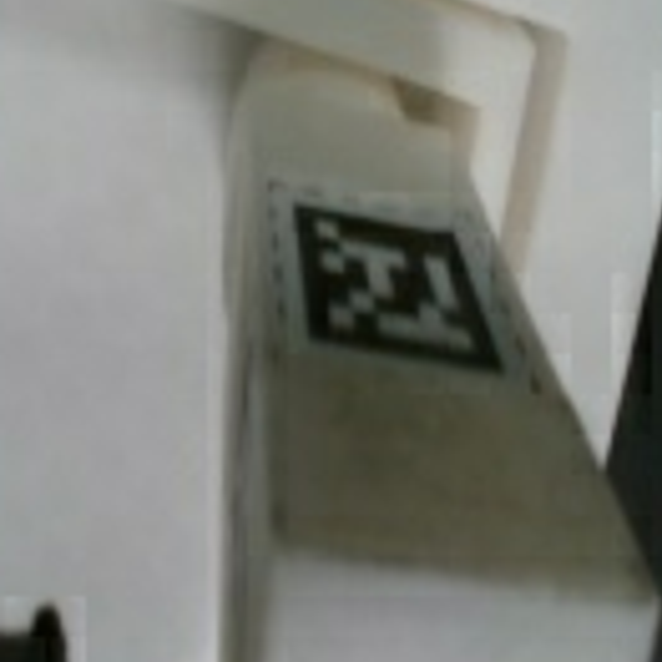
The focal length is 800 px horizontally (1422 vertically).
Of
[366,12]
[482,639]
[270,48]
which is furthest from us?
[270,48]

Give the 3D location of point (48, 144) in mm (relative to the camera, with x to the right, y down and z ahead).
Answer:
(-48, -18, 134)

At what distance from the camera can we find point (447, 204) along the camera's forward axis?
101 mm

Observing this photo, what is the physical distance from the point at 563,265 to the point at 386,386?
0.060 meters

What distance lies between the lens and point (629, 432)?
166 millimetres

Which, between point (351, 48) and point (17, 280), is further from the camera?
point (17, 280)

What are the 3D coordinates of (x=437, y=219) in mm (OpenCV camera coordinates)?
(13, -8, 97)

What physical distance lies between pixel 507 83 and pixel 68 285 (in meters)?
0.078

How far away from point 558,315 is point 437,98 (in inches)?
1.12

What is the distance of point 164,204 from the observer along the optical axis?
13.9 centimetres

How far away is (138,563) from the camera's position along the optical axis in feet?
0.514

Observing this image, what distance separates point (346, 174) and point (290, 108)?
1.7cm

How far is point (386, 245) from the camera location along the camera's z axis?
0.091 m

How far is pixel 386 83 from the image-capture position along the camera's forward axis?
0.120m

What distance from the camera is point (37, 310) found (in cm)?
14.2

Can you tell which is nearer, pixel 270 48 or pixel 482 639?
pixel 482 639

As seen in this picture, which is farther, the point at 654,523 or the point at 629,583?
the point at 654,523

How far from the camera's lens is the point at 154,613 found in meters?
0.160

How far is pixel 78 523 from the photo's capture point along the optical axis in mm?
153

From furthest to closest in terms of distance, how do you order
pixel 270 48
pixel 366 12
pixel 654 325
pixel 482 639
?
pixel 654 325
pixel 270 48
pixel 366 12
pixel 482 639

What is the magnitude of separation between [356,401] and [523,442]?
0.048 ft

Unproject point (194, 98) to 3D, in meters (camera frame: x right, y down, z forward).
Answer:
(-0.023, -0.022, 0.135)
